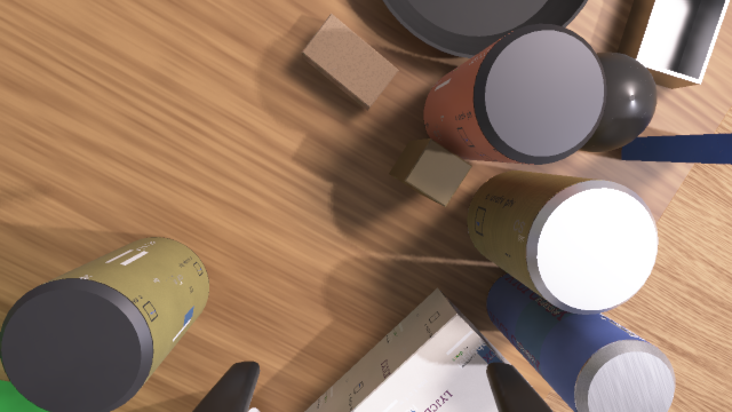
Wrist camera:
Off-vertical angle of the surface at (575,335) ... 0°
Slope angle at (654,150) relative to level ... 90°
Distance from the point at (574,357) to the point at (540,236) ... 6.5 cm
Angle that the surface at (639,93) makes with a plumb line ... 79°
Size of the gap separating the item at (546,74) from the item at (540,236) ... 1.8 cm
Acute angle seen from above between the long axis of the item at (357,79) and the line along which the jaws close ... 38°
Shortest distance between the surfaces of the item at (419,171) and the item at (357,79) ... 3.8 cm
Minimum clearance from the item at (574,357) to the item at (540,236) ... 0.4 cm
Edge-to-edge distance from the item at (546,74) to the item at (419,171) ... 0.6 cm
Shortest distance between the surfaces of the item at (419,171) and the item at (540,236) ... 3.4 cm
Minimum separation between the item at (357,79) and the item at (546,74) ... 2.8 cm
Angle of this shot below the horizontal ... 81°
